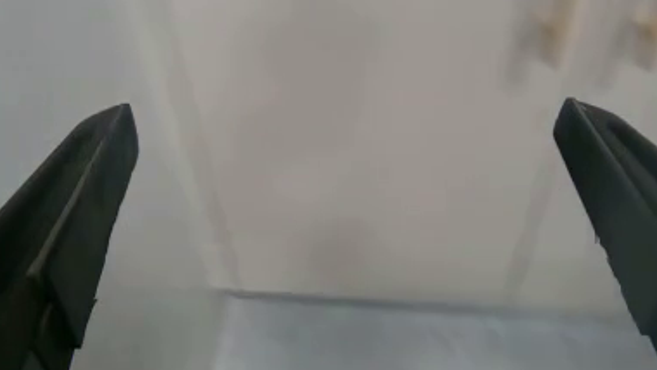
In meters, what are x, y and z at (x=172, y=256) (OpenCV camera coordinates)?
(-0.193, 0.088, 0.698)

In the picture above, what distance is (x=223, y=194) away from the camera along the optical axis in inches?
28.20

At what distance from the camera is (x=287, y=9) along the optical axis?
20.49 inches

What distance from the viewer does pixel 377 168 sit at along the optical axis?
66.3 cm

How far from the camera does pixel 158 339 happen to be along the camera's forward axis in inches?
26.32

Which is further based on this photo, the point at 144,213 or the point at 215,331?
the point at 215,331

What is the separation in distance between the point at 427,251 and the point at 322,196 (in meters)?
0.17

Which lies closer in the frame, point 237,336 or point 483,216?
point 483,216

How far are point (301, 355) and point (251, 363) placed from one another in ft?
0.27

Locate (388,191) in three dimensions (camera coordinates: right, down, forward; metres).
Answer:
(0.073, 0.006, 0.689)

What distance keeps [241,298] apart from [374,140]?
48.1cm

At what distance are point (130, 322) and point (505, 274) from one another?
497mm

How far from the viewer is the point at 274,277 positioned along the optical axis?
2.759 feet

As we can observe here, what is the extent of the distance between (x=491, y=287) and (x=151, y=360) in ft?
1.55

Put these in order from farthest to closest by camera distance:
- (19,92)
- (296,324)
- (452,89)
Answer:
(296,324) → (452,89) → (19,92)

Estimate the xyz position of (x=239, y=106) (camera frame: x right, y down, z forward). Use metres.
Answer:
(-0.097, -0.087, 0.611)

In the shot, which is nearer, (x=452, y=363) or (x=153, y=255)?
(x=153, y=255)

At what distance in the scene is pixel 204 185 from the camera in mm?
709

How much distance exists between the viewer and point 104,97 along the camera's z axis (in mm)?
504

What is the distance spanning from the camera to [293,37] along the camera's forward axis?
1.779 feet

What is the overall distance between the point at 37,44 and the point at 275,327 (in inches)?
26.04

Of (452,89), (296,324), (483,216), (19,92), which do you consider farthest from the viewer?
(296,324)

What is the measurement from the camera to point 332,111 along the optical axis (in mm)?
605
